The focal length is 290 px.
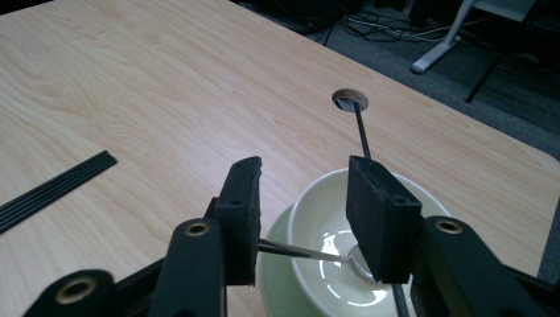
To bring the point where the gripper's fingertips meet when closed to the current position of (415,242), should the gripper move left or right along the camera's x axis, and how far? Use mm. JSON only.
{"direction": "right", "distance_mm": 25}

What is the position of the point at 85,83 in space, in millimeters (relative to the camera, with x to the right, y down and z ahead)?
(-262, -100, 384)

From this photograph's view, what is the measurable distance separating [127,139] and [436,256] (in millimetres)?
341

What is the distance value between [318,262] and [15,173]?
0.316 metres

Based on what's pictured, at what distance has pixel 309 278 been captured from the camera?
0.202 metres

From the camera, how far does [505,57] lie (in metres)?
1.666

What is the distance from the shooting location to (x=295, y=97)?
15.21 inches

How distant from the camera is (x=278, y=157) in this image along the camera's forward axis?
1.055ft

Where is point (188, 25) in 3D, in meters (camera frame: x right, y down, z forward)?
(-0.156, -0.227, 0.489)

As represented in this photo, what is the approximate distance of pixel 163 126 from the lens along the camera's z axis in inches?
13.52

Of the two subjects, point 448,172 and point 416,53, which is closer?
point 448,172

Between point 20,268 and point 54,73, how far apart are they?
280 millimetres

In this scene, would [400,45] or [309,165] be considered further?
[400,45]

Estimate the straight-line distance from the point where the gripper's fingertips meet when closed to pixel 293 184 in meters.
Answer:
0.190

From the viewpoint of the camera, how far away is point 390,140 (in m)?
0.346

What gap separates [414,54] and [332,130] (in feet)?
5.102

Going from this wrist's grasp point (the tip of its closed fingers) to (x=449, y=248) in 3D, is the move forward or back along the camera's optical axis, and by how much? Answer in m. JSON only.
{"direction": "back", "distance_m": 0.053}

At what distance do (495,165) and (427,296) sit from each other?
0.342m

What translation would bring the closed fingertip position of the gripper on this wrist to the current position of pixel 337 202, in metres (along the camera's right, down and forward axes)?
(0.039, 0.030, 0.127)

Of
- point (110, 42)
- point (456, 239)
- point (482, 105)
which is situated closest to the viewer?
point (456, 239)

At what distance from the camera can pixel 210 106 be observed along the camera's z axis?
0.368 m

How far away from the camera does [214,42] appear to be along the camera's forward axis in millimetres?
460

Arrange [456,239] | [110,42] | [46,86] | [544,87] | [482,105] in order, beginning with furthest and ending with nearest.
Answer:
[544,87]
[482,105]
[110,42]
[46,86]
[456,239]

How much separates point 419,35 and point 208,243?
205.4cm

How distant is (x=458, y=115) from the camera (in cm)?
38.0

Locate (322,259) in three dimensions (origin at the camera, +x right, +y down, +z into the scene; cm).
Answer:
(3.0, 6.9, 19.6)

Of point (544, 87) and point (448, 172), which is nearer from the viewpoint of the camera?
point (448, 172)
